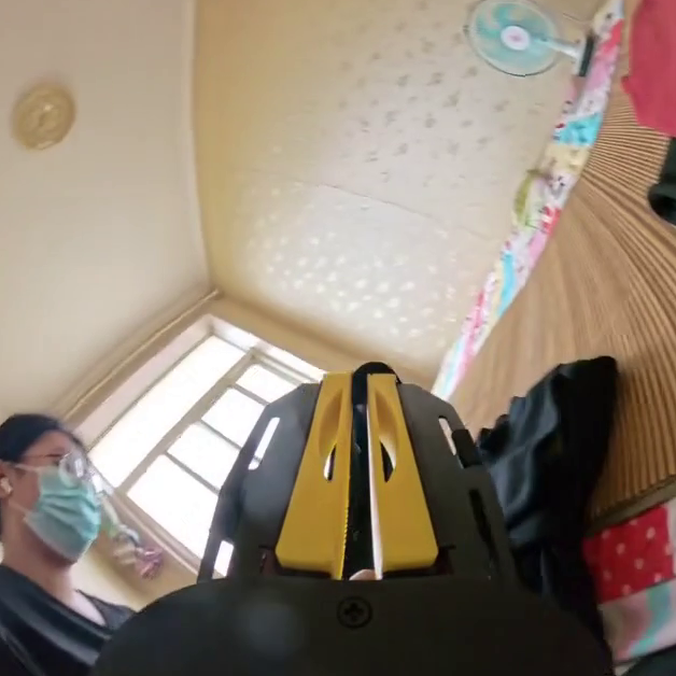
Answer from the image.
Need to know how much deeper the spot at pixel x=310, y=294 is than the spot at pixel x=604, y=249. [centimeters] A rough figure will do.
252
Need to know how much deeper the spot at pixel x=280, y=334 is than the spot at pixel x=165, y=473. [centimeters] A rough figure will do.
98
Need to know how much deeper the spot at pixel x=321, y=253 is than the spot at pixel x=432, y=227. [centimeters] A rough figure will do.
60
How far would I have to move to get from the spot at pixel x=432, y=227 to the spot at pixel x=321, y=253 in a straight line in centimeters? A rough figure will do.
100
Please give distance of the spot at pixel x=604, y=249 from the spot at pixel x=165, y=473. [centimeters] A rough figure will do.
320
How far is it from the spot at pixel x=94, y=432 over to the spot at pixel x=280, y=334 in centimeters? A rough figure will do.
232
